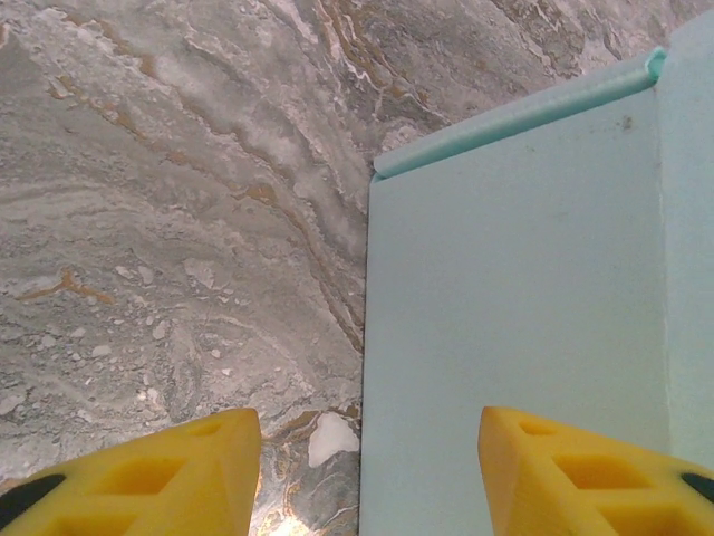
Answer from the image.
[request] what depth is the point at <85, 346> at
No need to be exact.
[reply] about 119 mm
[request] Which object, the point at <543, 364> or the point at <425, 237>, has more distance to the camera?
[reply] the point at <425, 237>
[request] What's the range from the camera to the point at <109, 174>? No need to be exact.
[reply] about 125 mm
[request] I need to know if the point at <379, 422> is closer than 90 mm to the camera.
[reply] no
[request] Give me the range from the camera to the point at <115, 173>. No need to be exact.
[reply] about 125 mm
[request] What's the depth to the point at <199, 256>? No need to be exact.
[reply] about 137 mm
